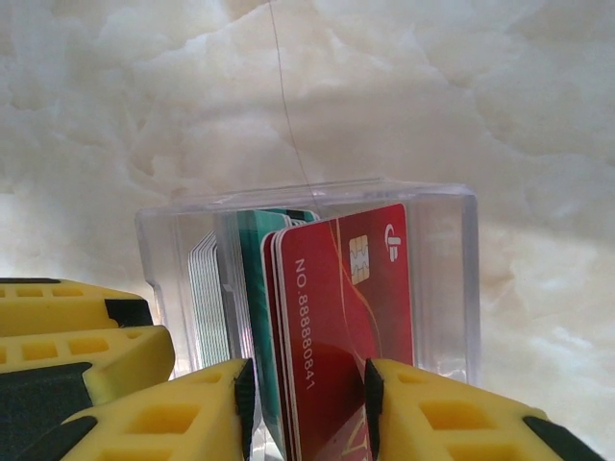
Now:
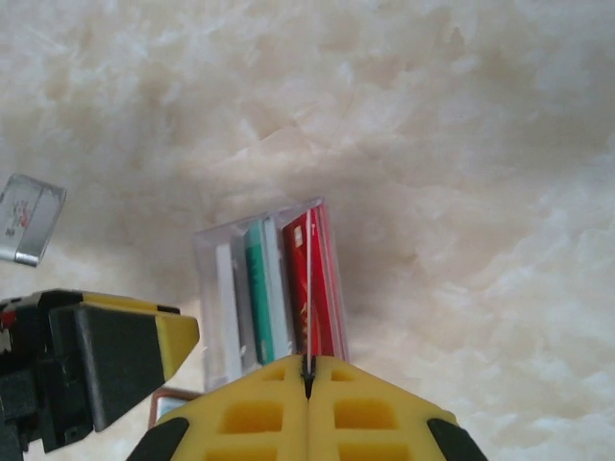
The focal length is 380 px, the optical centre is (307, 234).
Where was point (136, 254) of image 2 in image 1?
[21, 211]
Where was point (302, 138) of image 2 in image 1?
[312, 24]
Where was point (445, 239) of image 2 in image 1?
[571, 255]
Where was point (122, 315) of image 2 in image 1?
moved
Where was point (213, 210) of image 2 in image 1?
[144, 151]
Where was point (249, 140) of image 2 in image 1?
[205, 18]
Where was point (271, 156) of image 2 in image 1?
[249, 55]
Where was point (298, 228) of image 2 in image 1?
moved
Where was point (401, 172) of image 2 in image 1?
[508, 117]
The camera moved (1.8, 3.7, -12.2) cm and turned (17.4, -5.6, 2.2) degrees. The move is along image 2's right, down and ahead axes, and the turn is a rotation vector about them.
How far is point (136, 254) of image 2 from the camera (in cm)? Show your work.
In image 1: (21, 211)
Lens distortion: small
With the camera's turn undone = (21, 211) rotated by (-17.4, 5.6, -2.2) degrees = (69, 336)
Shift in y = 336 - 254 = 82 px
Pixels from centre = 336 - 234 = 102 px
Depth = (focal length * move down - pixels from centre * move ahead) / shift = (380 * 3.7 - 102 * (-12.2)) / 82 = (1406 - (-1244.4)) / 82 = 2650.4 / 82 = 32.3 cm
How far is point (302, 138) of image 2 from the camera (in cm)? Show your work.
In image 1: (312, 24)
Lens distortion: small
With the camera's turn undone = (312, 24) rotated by (-17.4, 5.6, -2.2) degrees = (342, 155)
Shift in x = 342 - 302 = 40 px
Pixels from centre = 342 - 307 = 35 px
Depth = (focal length * move right - pixels from centre * move ahead) / shift = (380 * 1.8 - 35 * (-12.2)) / 40 = (684 - (-427)) / 40 = 1111 / 40 = 27.8 cm
